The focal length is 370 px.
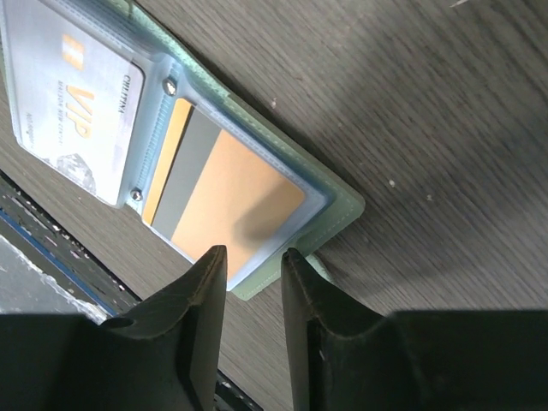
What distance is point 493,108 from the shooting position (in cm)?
9.1

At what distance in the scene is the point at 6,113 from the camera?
20.3 cm

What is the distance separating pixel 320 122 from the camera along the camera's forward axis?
0.379ft

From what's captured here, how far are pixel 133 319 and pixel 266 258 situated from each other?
0.279ft

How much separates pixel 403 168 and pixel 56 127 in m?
0.14

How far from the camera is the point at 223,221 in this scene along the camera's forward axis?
15.2 cm

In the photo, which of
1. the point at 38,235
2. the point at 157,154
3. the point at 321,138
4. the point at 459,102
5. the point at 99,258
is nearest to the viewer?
the point at 459,102

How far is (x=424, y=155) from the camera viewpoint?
107mm

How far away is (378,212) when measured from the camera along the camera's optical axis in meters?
0.13

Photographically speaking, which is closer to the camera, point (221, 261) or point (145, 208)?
point (221, 261)

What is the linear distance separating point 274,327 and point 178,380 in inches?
6.00

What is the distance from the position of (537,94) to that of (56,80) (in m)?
0.15

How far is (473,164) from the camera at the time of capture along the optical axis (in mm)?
102

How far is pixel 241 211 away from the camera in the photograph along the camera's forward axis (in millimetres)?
143

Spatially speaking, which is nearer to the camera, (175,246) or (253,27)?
(253,27)

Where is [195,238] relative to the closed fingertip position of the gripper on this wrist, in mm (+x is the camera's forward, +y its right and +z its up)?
(21, -27, 5)

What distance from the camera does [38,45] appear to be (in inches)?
5.01

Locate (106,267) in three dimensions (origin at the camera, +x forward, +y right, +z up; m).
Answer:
(0.275, -0.127, -0.047)

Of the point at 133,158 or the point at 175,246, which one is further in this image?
the point at 175,246

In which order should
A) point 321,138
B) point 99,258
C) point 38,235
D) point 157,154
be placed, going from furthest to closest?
point 38,235, point 99,258, point 157,154, point 321,138

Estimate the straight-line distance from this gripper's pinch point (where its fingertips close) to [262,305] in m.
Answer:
0.06

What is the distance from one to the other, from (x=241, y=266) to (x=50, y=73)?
10.8 cm

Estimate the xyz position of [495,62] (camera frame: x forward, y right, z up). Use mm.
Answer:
(86, 50, 33)

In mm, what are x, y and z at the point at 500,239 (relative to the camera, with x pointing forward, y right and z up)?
(112, 67, -10)

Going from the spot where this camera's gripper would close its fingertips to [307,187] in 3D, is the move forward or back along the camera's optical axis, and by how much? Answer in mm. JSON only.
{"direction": "back", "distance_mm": 29}

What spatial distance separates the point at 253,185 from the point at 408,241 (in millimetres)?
56

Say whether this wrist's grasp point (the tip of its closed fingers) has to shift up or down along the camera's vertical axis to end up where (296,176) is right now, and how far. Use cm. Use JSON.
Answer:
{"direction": "up", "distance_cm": 2.9}
